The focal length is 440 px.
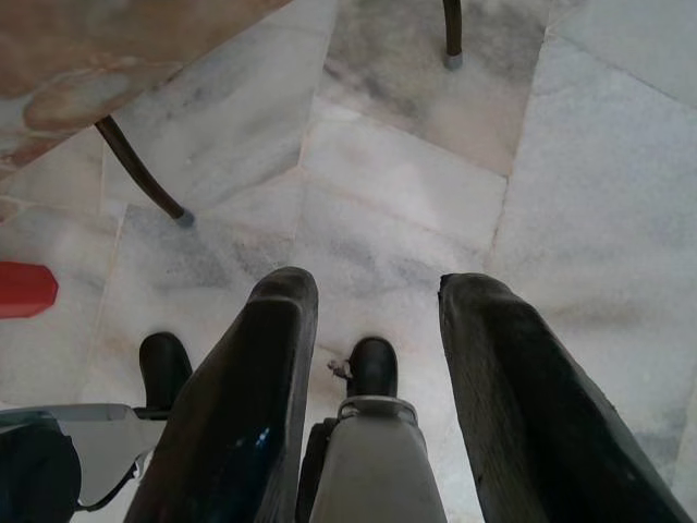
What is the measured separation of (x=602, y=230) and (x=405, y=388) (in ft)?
1.222

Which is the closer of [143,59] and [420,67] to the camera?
[143,59]

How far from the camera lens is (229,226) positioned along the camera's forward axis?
671 millimetres

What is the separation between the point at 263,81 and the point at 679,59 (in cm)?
61.9

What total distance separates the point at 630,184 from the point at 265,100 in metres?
0.560

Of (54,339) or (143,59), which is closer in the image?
(143,59)

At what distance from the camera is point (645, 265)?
638 mm

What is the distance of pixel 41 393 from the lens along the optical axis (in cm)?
67.4

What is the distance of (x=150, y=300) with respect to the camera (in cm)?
67.2

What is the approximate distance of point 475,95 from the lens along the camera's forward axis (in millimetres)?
652

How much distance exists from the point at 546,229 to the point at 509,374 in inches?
25.41

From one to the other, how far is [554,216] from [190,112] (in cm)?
57.6

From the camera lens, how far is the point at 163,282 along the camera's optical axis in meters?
0.672

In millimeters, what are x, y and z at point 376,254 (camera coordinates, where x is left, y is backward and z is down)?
(-44, -658, -4)

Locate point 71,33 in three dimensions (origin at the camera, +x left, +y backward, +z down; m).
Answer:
(0.206, -0.329, -0.168)

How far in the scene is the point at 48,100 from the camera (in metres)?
0.374

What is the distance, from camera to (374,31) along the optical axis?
0.663m

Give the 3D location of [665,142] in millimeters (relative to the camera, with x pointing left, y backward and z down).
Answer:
(-470, -642, -170)

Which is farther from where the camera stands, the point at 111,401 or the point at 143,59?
the point at 111,401

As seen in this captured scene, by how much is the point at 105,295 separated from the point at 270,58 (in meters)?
0.446

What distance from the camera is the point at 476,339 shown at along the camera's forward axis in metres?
0.076
